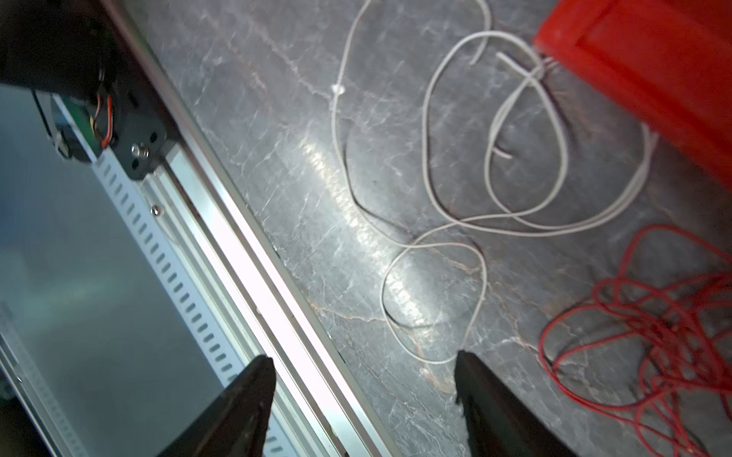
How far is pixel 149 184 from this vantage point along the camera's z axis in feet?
0.777

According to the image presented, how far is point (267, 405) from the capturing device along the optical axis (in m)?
0.094

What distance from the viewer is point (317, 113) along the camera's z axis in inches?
7.06

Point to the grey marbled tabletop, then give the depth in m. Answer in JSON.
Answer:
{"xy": [278, 138], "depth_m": 0.192}

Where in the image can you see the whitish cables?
(457,222)

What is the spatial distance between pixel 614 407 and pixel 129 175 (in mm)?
395

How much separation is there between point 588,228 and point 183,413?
1.317ft

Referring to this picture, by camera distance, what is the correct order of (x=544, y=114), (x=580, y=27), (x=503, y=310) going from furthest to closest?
(x=503, y=310)
(x=544, y=114)
(x=580, y=27)

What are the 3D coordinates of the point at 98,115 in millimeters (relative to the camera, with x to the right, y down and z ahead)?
(-232, -89, 226)

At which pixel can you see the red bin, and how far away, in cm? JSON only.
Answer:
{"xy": [654, 79], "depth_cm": 9.8}

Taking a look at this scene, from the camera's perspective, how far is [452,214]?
0.536ft

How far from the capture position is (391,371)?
7.76 inches

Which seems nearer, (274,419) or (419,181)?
(419,181)

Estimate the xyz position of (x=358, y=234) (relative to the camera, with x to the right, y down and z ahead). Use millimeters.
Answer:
(-2, 7, 186)

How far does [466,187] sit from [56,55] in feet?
1.010

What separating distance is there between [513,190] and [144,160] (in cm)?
28.8

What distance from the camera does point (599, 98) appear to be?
0.130 meters

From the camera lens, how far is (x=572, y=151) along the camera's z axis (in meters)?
0.138

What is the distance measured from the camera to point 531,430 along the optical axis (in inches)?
2.43

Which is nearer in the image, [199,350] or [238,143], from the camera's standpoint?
[238,143]
